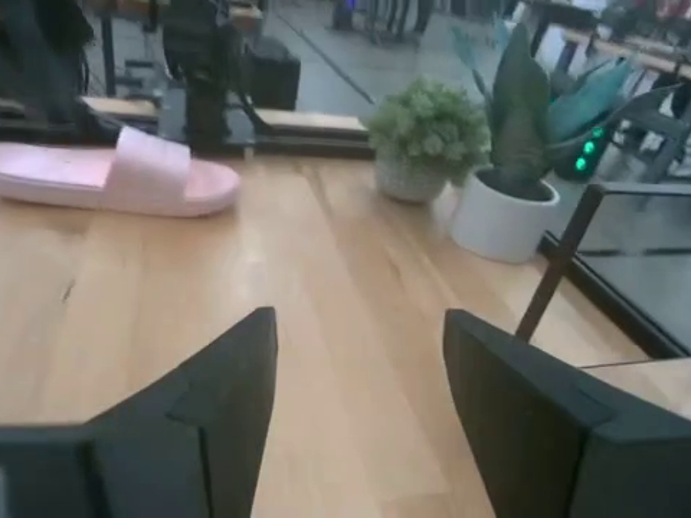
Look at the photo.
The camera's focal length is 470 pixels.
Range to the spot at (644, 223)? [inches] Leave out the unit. 107.0
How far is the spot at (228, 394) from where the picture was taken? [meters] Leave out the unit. 0.064
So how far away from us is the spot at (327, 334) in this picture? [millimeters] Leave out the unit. 374
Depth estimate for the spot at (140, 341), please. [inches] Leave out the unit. 13.0
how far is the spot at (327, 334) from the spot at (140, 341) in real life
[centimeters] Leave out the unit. 13.9
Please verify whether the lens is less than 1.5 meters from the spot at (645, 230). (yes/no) no
